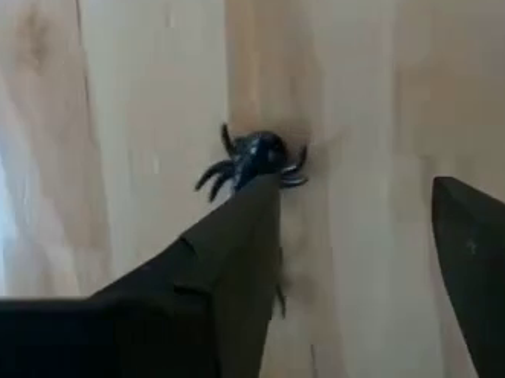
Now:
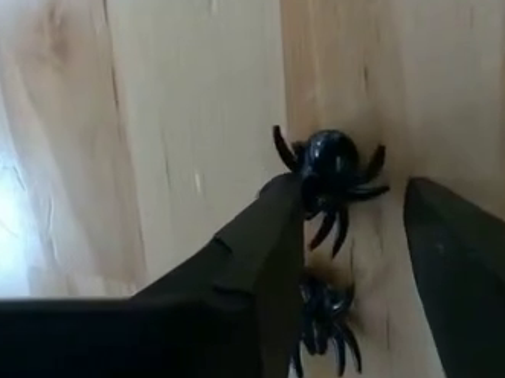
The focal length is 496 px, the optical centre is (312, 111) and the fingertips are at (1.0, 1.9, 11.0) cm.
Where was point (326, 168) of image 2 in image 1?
[261, 161]
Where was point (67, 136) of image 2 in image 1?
[42, 126]
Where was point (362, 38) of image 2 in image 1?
[290, 55]
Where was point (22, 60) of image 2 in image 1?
[2, 60]
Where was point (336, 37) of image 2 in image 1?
[270, 53]
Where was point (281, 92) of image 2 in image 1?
[225, 95]
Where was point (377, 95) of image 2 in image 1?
[300, 100]
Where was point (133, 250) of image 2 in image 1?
[99, 223]
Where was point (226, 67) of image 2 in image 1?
[181, 74]
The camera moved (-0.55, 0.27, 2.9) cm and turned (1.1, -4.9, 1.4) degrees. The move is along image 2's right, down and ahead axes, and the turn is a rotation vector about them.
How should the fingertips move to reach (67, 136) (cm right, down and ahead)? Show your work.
Match in image 1: (42, 126)
Lens distortion: small
Corrected for the turn = (42, 126) rotated by (-1.1, 4.9, -1.4) degrees = (95, 141)
Shift in x = 95 - 67 = 28 px
Pixels from centre = 95 - 312 = -217 px
Depth = (focal length * move right - pixels from centre * move ahead) / shift = (496 * (-0.55) - (-217) * 2.9) / 28 = (-272.8 - (-629.3)) / 28 = 356.5 / 28 = 12.7 cm
Right of the camera = (x - centre x) * depth / focal length = (67 - 312) * 12.7 / 496 = -6.3 cm
Down from the camera = (y - centre y) * depth / focal length = (136 - 111) * 12.7 / 496 = 0.6 cm
Offset = (right, down, depth) - fingertips = (-6.3, 0.6, 12.7) - (1.0, 1.9, 11.0) = (-7.3, -1.3, 1.7) cm
Between the fingers? no
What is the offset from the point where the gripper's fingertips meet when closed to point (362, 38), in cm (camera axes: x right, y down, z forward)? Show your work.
Match in image 1: (290, 55)
Lens distortion: small
Corrected for the turn = (290, 55) rotated by (-1.1, 4.9, -1.4) degrees = (331, 65)
Shift in x = 331 - 362 = -31 px
Pixels from centre = 331 - 312 = 19 px
Depth = (focal length * move right - pixels from centre * move ahead) / shift = (496 * (-0.55) - 19 * 2.9) / (-31) = (-272.8 - 55.1) / (-31) = -327.9 / (-31) = 10.6 cm
Right of the camera = (x - centre x) * depth / focal length = (362 - 312) * 10.6 / 496 = 1.1 cm
Down from the camera = (y - centre y) * depth / focal length = (38 - 111) * 10.6 / 496 = -1.6 cm
Offset = (right, down, depth) - fingertips = (1.1, -1.6, 10.6) - (1.0, 1.9, 11.0) = (0.1, -3.5, -0.4) cm
Between the fingers? no
